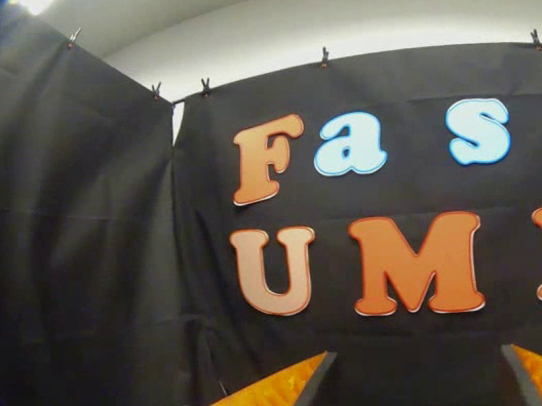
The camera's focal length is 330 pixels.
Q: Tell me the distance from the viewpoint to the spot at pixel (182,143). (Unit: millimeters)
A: 1397 mm
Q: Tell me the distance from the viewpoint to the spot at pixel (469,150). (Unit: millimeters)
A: 850 mm
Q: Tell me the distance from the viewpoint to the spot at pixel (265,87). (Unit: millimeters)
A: 1305 mm
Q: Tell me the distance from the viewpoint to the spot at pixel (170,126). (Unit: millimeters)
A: 1395 mm
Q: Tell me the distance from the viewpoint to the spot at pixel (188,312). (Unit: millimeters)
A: 1146 mm
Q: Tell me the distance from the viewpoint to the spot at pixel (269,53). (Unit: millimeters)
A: 1810 mm
